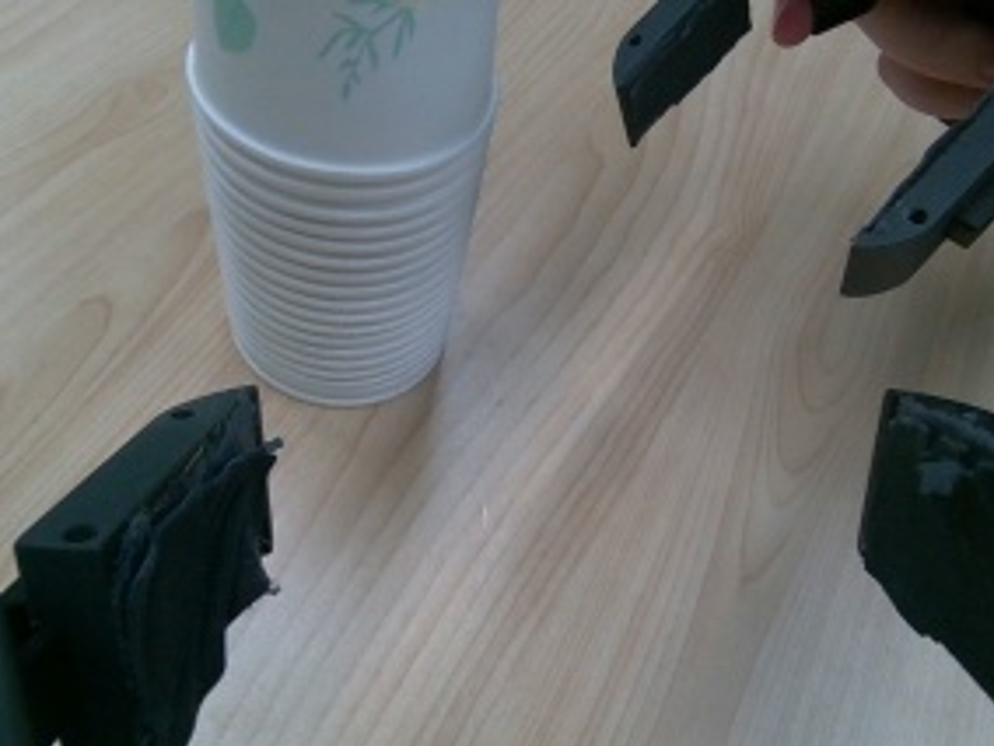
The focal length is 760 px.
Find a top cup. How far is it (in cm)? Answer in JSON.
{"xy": [348, 78], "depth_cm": 14.6}
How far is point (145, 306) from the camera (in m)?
0.247
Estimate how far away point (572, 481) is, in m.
0.241
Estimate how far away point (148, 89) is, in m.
0.300
